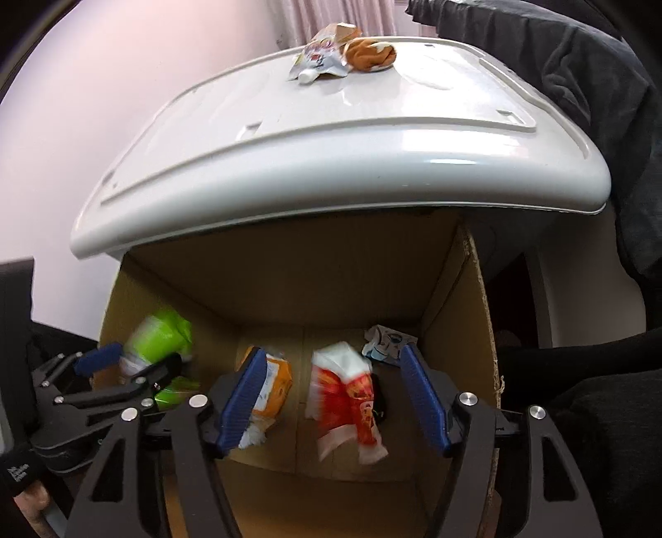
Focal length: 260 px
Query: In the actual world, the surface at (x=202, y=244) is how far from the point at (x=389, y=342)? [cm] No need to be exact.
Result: ~30 centimetres
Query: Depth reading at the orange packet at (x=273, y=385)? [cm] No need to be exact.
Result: ~40 centimetres
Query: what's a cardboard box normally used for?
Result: It's used for storing, packing or shipping things.
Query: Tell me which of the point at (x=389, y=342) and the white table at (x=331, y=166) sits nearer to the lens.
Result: the white table
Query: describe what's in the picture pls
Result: An open cardboard box holding several colorful wrappers, with a shiny white surface above it that has a wrapper and a brown item on top, and black gripper fingers with blue pads in front.
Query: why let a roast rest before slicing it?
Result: Resting helps the meat hold on to its juices when you cut it.
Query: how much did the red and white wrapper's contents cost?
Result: can't tell from the photo
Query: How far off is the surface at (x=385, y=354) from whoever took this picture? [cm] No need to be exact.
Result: ~38 centimetres
